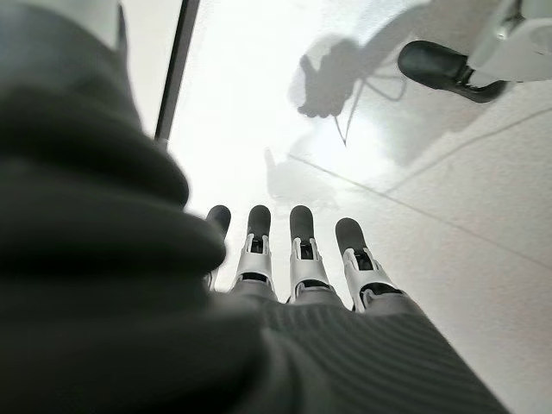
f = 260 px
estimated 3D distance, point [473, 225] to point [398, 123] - 26 cm
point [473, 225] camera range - 52 cm
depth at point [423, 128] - 51 cm
